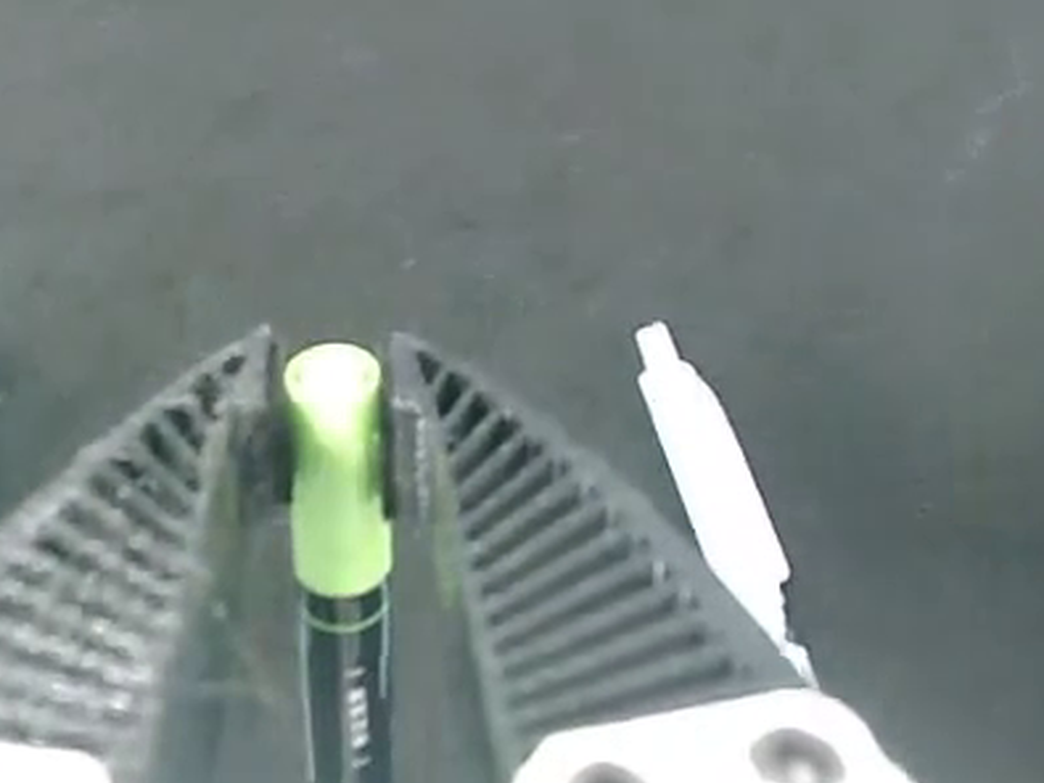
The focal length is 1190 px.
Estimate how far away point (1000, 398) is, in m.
0.266
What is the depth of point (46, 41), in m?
0.322
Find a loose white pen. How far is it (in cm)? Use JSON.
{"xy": [722, 482], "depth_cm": 25.7}
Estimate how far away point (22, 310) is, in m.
0.283
